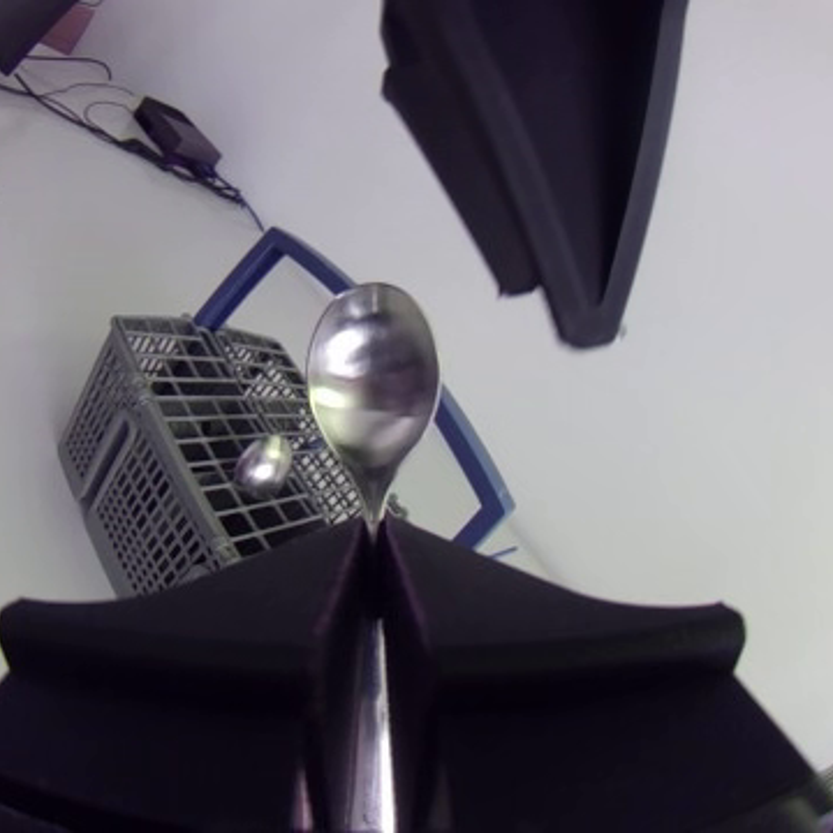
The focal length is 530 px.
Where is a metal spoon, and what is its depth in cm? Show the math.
Location: (371, 350)
Endpoints: (313, 408), (433, 408)
Apparent span = 433 - 313 = 120 px
Actual span: about 2.4 cm
Distance = focal length * actual span / apparent span = 530 * 2.4 / 120 = 10.6 cm
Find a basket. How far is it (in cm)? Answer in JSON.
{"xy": [193, 392], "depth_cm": 28.8}
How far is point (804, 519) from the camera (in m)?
0.541
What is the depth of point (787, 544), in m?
0.552
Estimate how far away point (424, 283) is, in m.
0.821
